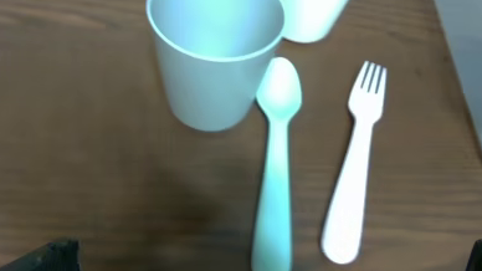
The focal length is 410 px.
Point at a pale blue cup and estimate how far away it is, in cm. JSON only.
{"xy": [213, 6], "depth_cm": 25.8}
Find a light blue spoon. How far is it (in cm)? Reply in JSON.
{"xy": [280, 98], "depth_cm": 28.7}
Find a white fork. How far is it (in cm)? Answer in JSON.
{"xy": [341, 241], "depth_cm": 24.0}
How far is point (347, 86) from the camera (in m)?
0.319
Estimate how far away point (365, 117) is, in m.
0.299
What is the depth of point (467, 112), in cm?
32.6
